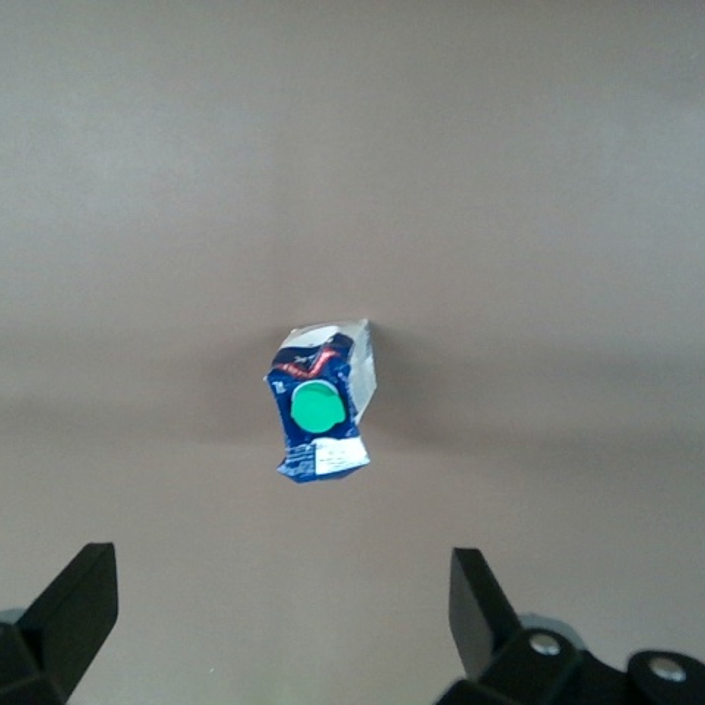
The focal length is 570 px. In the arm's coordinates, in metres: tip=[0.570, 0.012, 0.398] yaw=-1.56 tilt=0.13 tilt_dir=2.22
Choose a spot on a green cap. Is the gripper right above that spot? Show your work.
Green cap: at (317, 407)
Where the gripper would land: (342, 378)
Error right in the picture: about -0.016 m
Error up in the picture: about -0.019 m
Picture right, in the arm's axes = (cos(yaw), sin(yaw)) = (cos(-1.56), sin(-1.56)) = (0.011, -1.000)
Picture up, in the arm's axes = (-sin(yaw), cos(yaw)) = (1.000, 0.011)
Move = error right * picture right + error up * picture up = -0.016 * (0.011, -1.000) + (-0.019) * (1.000, 0.011) = (-0.019, 0.016) m
New position = tip + move = (0.570, 0.012) + (-0.019, 0.016) = (0.551, 0.028) m
Length of the move = sqrt((-0.019)^2 + 0.016^2) = 0.025 m
Lined up (within 0.02 m)? 0.025 >= 0.02, so no
